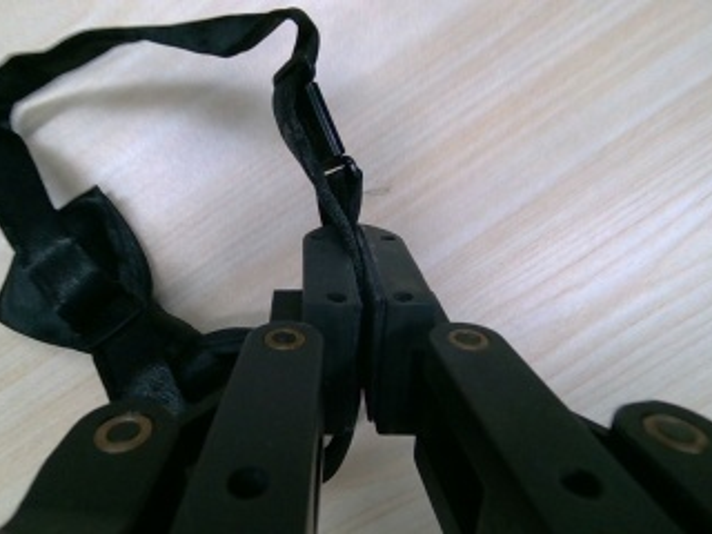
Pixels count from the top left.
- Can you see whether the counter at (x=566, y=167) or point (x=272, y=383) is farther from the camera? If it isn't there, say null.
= counter at (x=566, y=167)
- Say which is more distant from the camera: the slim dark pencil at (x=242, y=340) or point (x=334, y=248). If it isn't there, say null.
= null
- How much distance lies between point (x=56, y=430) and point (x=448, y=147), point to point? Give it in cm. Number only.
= 14.6
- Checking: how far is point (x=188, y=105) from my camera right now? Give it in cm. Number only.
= 14.3
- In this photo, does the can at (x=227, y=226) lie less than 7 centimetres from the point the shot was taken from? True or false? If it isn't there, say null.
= null
